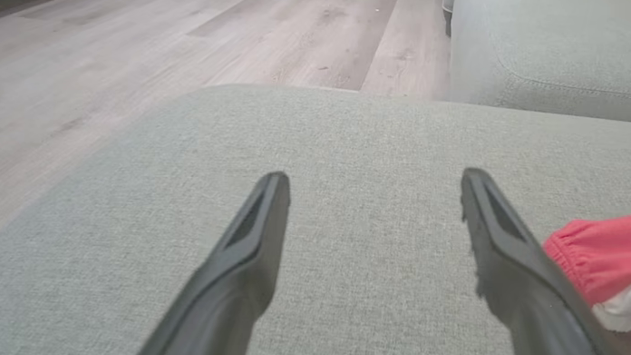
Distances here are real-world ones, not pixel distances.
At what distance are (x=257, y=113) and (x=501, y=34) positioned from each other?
54.0 centimetres

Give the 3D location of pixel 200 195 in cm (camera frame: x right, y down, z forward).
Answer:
(-8.1, 1.2, 33.0)

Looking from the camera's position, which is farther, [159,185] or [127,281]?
[159,185]

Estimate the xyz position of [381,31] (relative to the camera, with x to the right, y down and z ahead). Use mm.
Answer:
(277, -620, 1825)

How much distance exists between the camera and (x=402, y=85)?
1.38m

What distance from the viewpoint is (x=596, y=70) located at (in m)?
0.60

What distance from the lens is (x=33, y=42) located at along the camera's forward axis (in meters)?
1.65

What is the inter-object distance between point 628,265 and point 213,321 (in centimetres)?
19.6

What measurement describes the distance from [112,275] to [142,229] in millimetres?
39

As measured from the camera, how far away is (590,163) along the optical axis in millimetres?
340

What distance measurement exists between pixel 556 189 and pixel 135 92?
1.25 metres

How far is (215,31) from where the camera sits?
1787mm

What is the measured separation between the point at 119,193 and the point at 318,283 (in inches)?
6.93

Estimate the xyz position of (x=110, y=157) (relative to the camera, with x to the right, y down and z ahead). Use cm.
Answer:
(-17.1, -1.8, 39.4)

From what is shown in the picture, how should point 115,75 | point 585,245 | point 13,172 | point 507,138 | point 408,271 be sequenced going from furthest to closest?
1. point 115,75
2. point 13,172
3. point 507,138
4. point 408,271
5. point 585,245

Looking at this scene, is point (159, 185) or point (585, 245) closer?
point (585, 245)

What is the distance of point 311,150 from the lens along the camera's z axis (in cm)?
37.2

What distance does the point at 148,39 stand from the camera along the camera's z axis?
1.70m

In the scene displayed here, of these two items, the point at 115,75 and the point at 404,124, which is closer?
the point at 404,124

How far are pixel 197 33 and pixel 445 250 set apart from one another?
66.96 inches

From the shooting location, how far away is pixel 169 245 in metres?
0.29

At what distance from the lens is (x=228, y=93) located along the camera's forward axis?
496mm

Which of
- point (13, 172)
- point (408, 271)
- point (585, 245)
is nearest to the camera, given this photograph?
point (585, 245)
